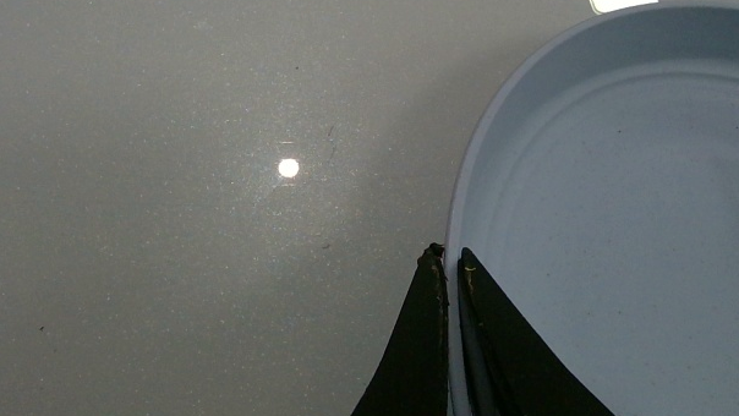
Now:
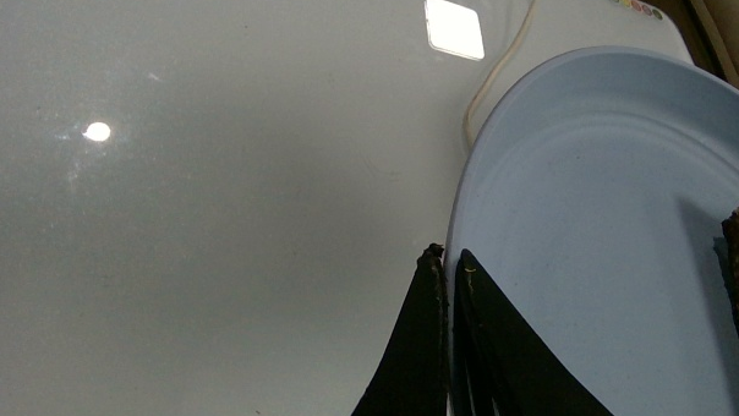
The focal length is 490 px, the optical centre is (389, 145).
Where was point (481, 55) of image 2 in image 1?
out of view
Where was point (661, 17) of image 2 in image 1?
out of view
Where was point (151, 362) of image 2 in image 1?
out of view
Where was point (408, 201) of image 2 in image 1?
out of view
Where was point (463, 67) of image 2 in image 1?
out of view
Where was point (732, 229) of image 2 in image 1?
out of view
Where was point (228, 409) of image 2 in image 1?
out of view
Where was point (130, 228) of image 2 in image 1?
out of view
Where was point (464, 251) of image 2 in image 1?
on the gripper
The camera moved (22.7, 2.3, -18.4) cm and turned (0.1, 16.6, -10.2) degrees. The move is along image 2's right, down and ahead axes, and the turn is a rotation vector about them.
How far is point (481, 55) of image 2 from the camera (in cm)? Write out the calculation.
Match in image 1: out of view, so can't triangulate
Depth by eye ≈ 57.0 cm
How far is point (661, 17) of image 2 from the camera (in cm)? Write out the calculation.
Match in image 1: out of view, so can't triangulate
Depth by eye ≈ 83.3 cm
